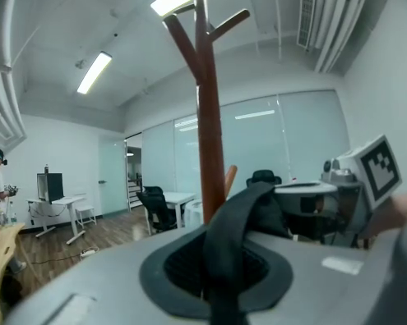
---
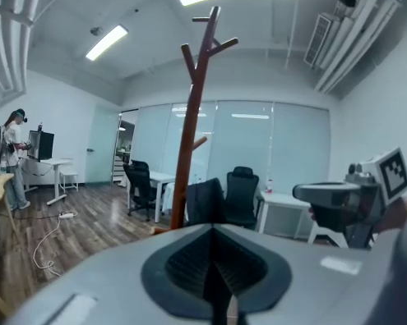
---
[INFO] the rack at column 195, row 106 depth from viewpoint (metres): 0.3
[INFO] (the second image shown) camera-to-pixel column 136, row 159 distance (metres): 3.2
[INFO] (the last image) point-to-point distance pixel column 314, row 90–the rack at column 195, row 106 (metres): 3.0
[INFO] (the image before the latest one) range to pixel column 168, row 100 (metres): 3.0
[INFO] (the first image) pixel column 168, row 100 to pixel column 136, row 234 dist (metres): 3.2
